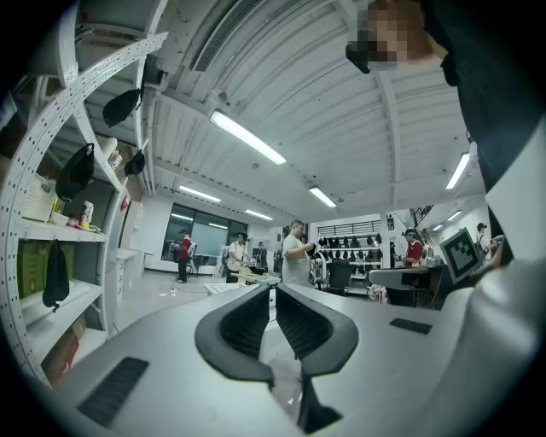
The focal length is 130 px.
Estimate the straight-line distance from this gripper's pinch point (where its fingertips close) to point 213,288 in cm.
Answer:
105.8

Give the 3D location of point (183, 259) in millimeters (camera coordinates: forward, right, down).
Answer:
(3212, -2552, 1120)

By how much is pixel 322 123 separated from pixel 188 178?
3.206 meters

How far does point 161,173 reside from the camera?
2.944 metres

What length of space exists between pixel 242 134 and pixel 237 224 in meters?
4.893

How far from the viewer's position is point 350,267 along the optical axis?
2.071 metres

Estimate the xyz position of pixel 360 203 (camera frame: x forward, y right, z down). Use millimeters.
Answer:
(3824, 2927, -554)

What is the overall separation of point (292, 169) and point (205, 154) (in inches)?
73.46

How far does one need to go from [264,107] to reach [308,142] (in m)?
0.905

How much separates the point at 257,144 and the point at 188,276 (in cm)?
453.8

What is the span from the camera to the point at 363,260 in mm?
3209

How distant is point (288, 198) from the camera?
408.8cm

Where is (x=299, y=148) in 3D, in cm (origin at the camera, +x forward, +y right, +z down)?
(208.7, 47.9, -127.5)

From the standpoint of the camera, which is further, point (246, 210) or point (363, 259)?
point (246, 210)

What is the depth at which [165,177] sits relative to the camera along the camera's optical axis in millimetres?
3130

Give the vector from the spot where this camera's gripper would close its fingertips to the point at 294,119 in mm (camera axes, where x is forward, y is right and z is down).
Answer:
(1445, 305, -1495)

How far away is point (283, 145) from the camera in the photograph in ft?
6.775

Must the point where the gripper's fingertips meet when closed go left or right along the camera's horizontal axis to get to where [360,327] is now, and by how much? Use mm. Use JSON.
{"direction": "right", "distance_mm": 40}

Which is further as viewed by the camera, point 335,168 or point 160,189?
point 160,189

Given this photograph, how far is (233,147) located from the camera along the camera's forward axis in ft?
7.149

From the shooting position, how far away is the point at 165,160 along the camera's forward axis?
7.999ft

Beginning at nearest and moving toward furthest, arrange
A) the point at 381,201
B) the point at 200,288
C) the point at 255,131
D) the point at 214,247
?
the point at 255,131 < the point at 200,288 < the point at 381,201 < the point at 214,247

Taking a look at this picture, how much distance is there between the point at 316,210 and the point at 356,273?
2.625 meters

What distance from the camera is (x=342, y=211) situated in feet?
14.848

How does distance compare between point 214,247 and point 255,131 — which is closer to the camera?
point 255,131

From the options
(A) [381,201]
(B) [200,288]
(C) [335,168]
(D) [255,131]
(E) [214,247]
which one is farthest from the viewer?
(E) [214,247]

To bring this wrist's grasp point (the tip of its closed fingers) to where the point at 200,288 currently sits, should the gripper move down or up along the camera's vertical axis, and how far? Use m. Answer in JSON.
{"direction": "down", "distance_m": 1.763}
